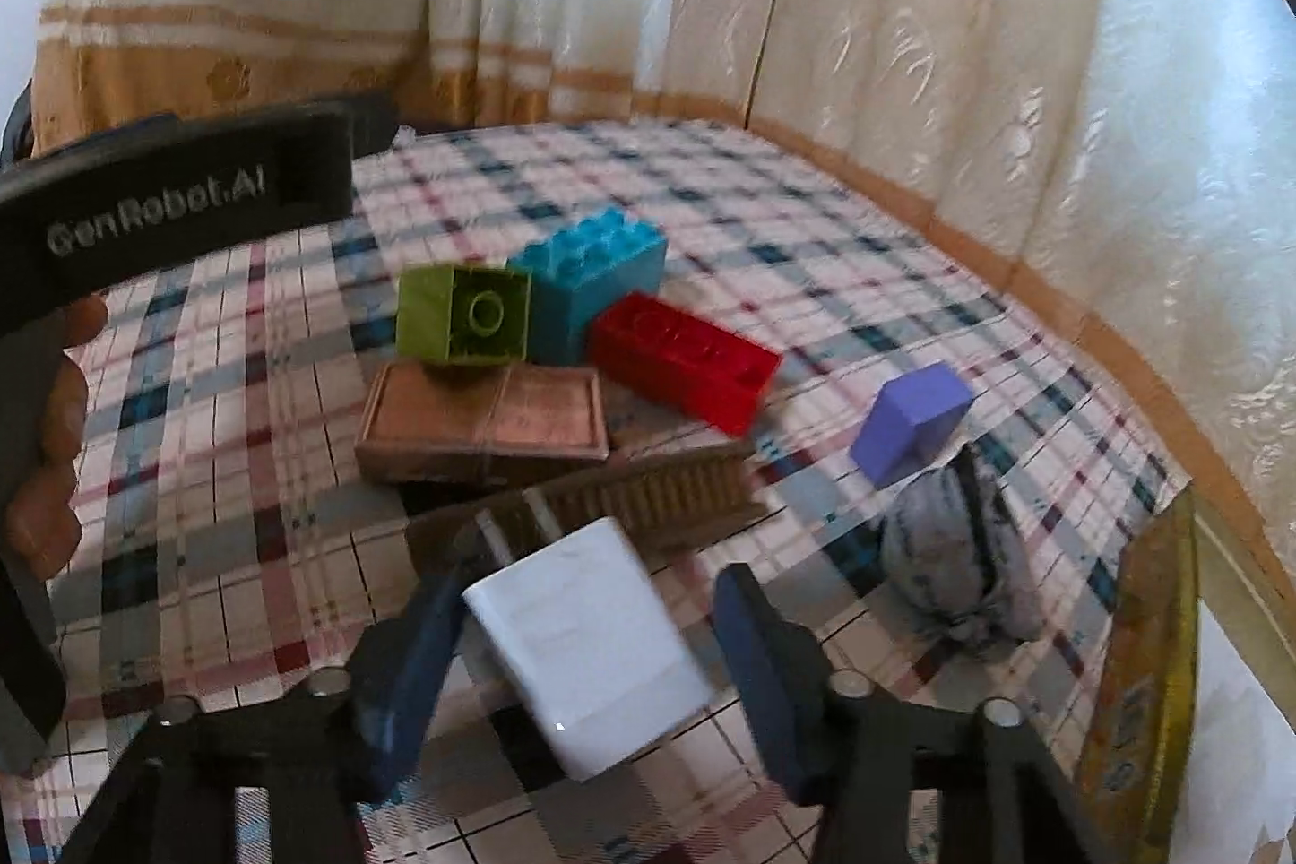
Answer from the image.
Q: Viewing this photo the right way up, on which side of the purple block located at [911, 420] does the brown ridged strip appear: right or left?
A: left
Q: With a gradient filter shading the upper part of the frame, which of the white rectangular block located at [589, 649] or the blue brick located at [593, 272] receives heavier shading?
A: the blue brick
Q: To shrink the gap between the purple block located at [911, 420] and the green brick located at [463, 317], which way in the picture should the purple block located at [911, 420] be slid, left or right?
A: left
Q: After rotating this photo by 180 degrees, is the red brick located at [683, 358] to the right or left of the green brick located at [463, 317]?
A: left
